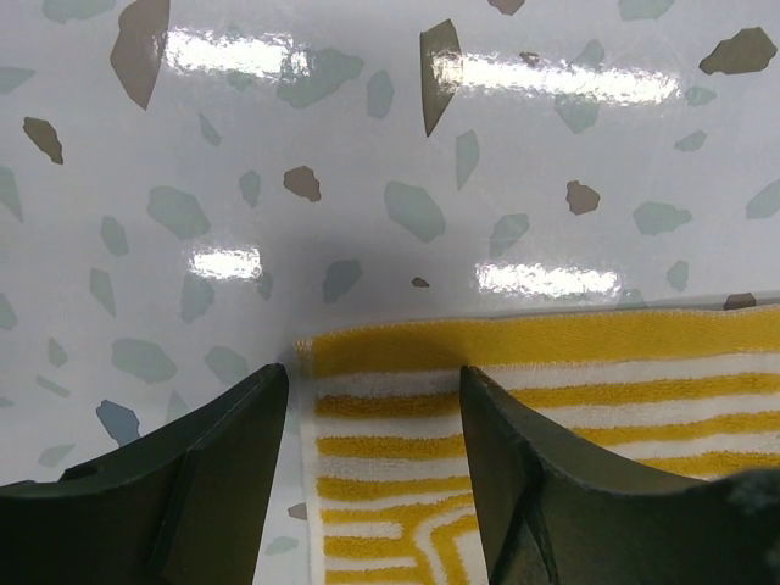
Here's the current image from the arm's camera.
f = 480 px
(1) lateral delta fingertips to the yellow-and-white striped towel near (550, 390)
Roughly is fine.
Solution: Right by 6 cm
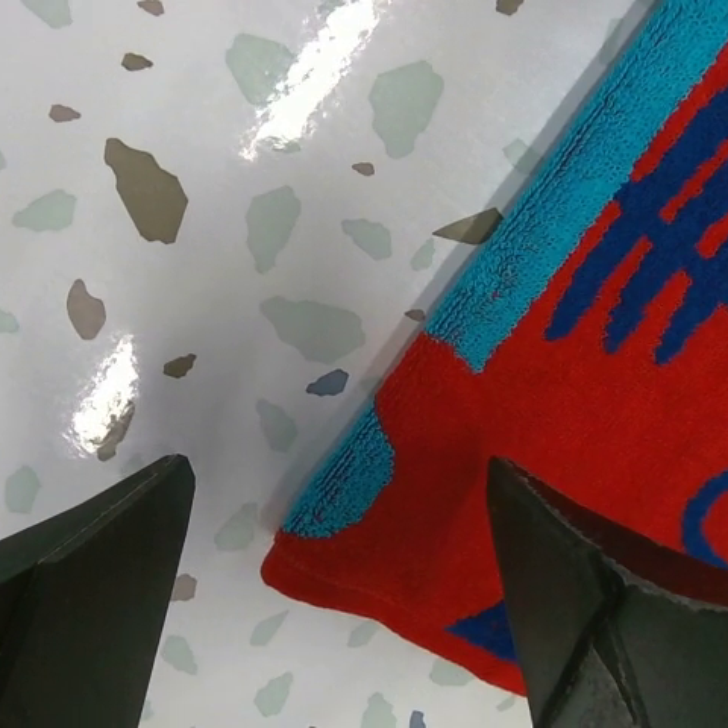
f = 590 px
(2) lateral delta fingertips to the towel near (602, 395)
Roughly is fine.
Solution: Right by 7 cm
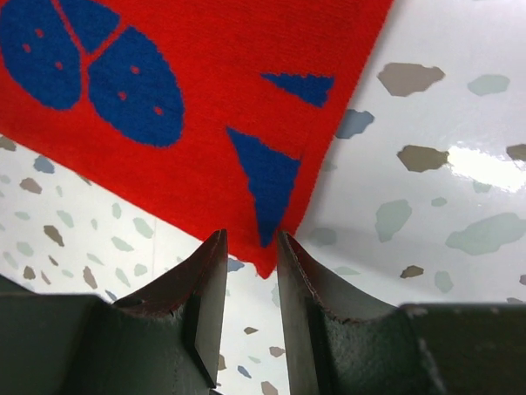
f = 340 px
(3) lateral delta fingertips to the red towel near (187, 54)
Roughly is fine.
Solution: Left by 3 cm
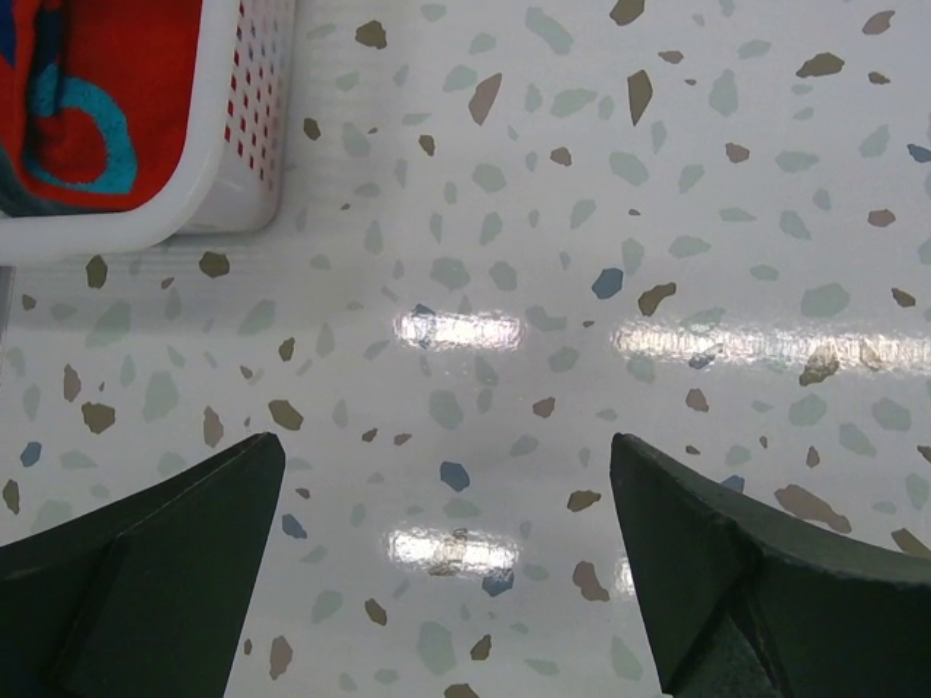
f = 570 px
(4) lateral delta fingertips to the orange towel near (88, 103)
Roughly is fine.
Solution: Left by 18 cm
